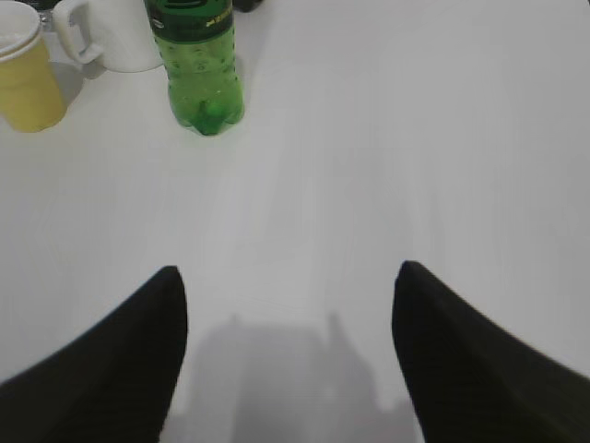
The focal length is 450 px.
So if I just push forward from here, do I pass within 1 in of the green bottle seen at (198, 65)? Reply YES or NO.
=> NO
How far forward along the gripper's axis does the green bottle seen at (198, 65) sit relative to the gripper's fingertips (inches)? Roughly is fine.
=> 8 in
